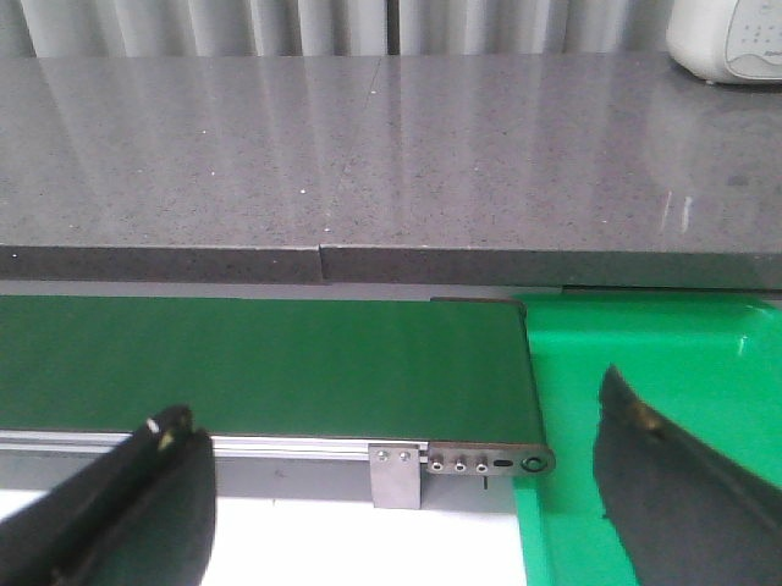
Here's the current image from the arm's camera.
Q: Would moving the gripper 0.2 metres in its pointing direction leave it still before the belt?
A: yes
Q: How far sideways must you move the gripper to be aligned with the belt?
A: 0.094 metres left
